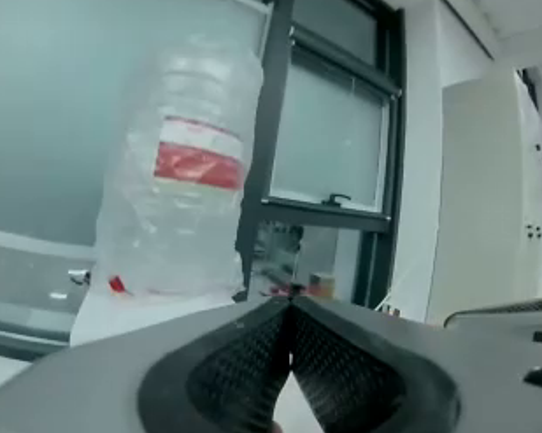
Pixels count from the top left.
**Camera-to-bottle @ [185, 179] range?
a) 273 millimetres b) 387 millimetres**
b)

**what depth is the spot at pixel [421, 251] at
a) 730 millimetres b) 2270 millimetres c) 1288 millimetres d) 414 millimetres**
c)

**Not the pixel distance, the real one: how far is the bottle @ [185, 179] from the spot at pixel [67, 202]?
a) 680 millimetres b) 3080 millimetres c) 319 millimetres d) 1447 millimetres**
a)

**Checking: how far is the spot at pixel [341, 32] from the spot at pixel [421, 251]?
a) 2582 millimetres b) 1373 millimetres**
b)

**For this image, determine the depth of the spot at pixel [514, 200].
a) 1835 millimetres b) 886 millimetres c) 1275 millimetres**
b)

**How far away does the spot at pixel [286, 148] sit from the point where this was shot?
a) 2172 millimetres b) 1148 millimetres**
b)

